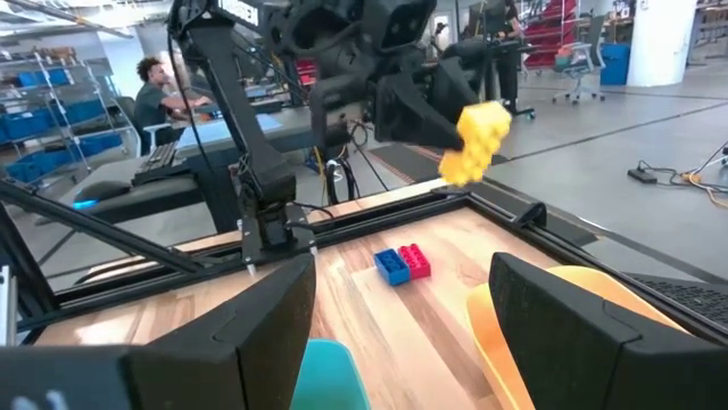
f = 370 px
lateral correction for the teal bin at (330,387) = Left by 4.6 centimetres
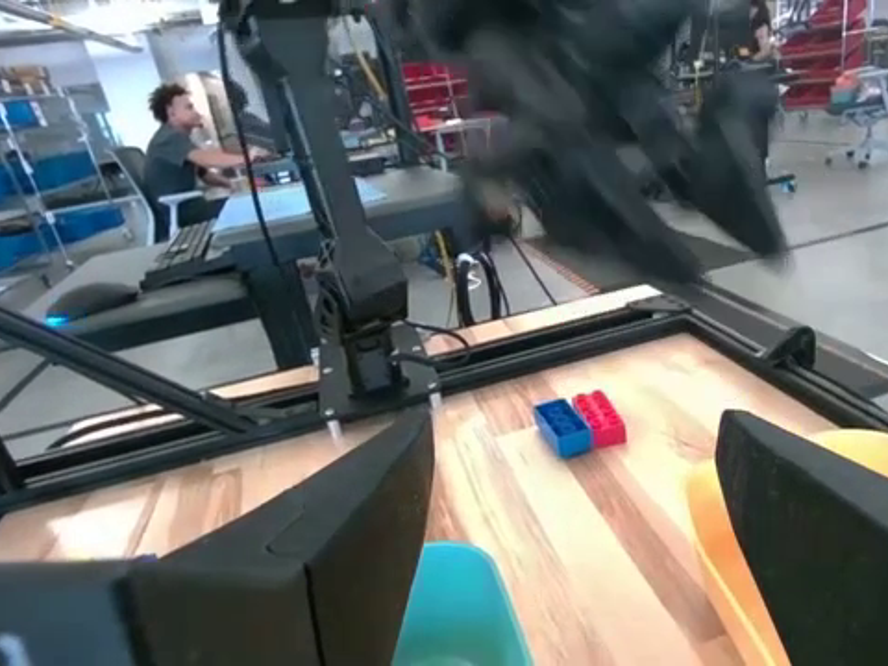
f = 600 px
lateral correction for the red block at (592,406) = Right by 5.5 centimetres
